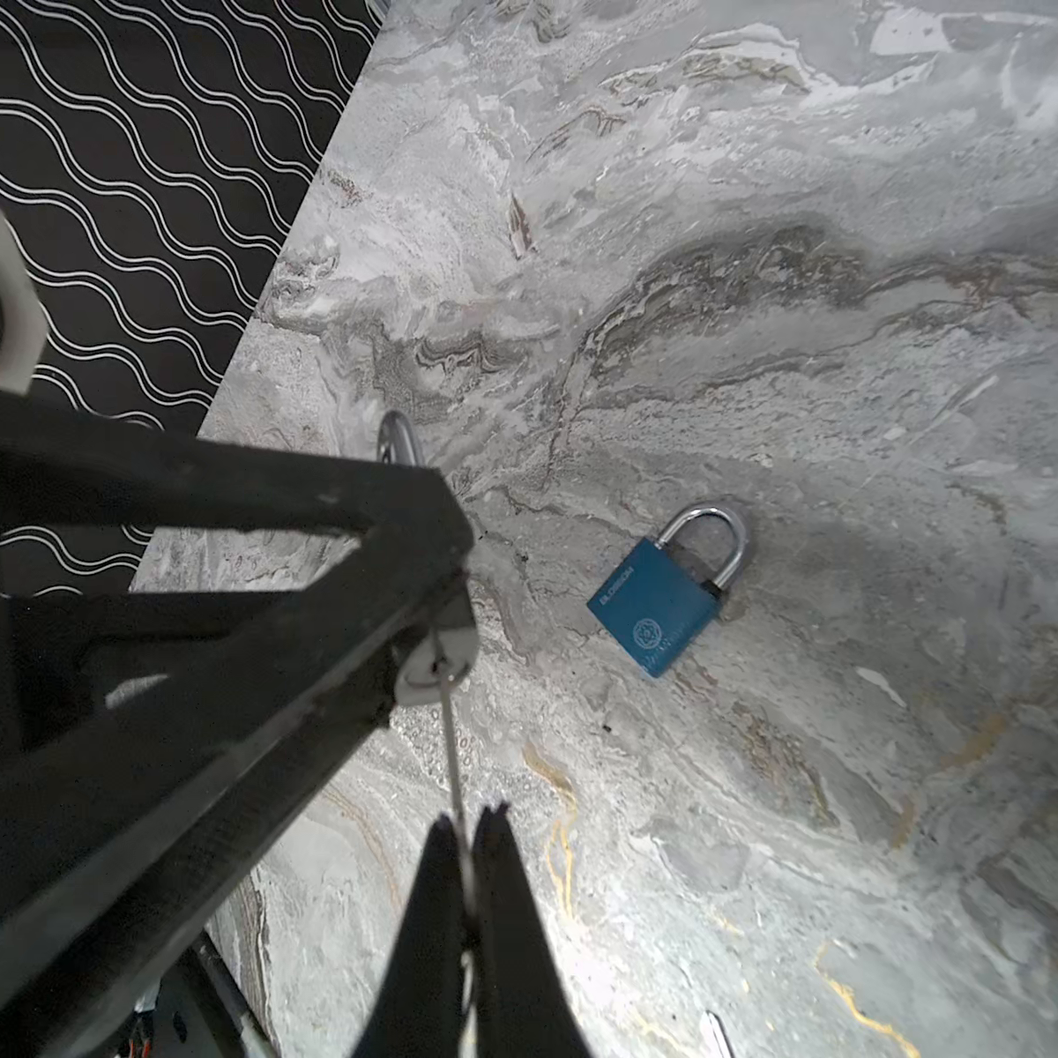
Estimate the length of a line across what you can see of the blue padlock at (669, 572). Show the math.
Real size ≈ 3.7 cm
Endpoints: (637, 543), (716, 615)
Apparent size = √((716 − 637)² + (615 − 543)²) = 107 px
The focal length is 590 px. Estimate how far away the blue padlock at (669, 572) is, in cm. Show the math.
Distance = focal length × real size / apparent size = 590 × 3.7 / 107 = 20.4 cm
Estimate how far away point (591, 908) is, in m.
0.21
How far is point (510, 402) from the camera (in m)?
0.31
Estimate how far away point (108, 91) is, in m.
0.48
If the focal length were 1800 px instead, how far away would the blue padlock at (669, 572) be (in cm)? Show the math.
Distance = focal length × real size / apparent size = 1800 × 3.7 / 107 = 62.2 cm
